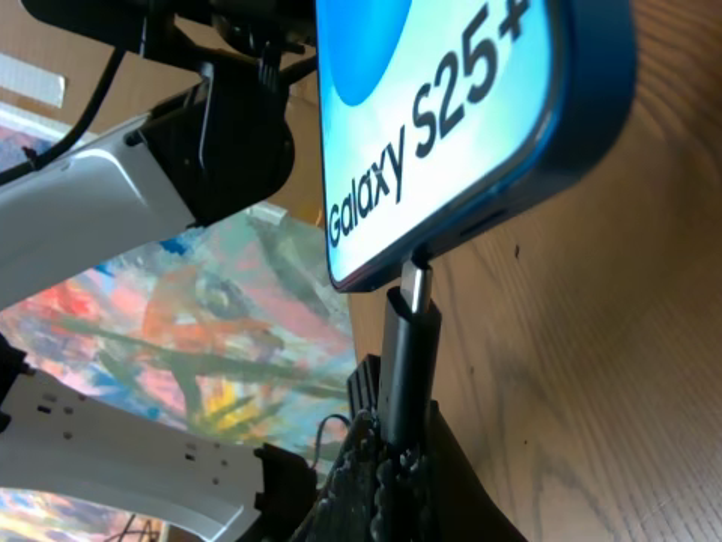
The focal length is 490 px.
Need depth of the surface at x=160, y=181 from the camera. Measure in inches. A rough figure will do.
9 inches
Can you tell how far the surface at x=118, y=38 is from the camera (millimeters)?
218 millimeters
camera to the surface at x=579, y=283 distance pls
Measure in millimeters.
374 millimeters
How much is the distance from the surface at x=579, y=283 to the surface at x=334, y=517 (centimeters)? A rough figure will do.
36 centimeters
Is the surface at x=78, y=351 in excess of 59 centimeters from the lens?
yes
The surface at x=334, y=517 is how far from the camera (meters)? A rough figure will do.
0.06 meters
